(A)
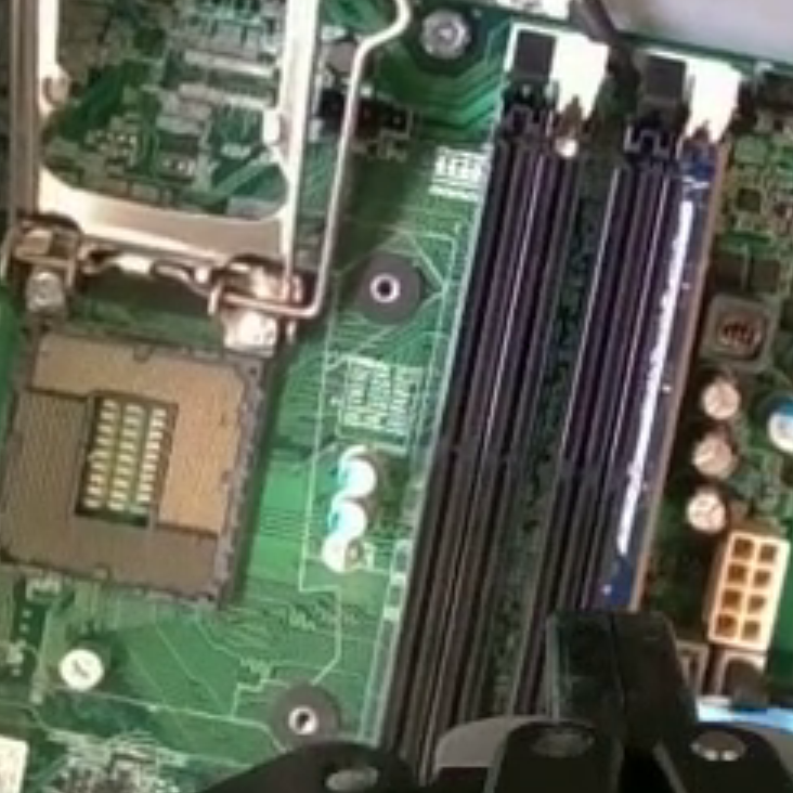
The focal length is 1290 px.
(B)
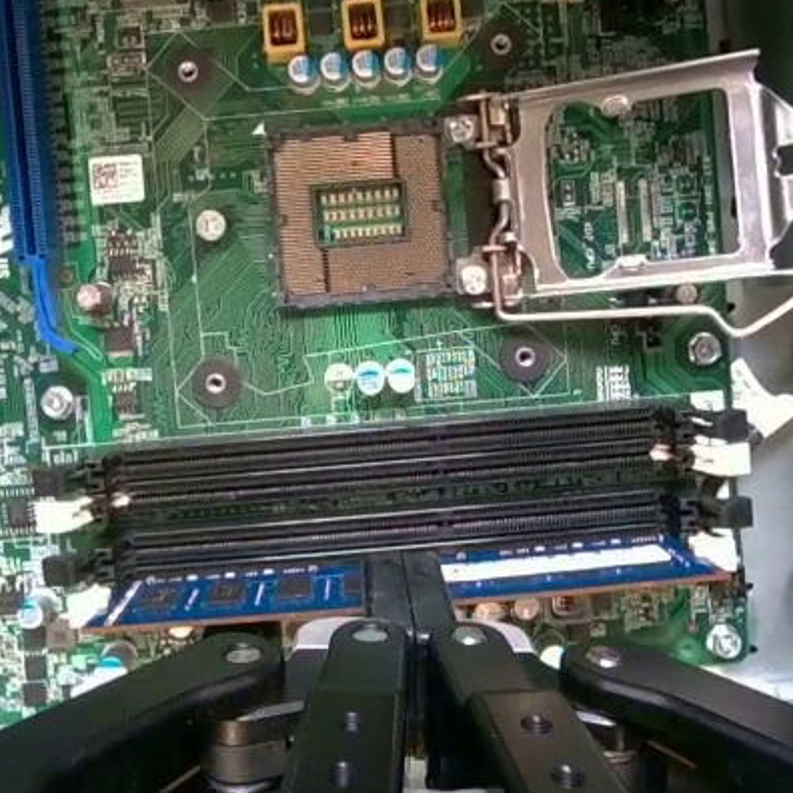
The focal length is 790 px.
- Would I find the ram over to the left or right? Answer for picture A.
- Right.
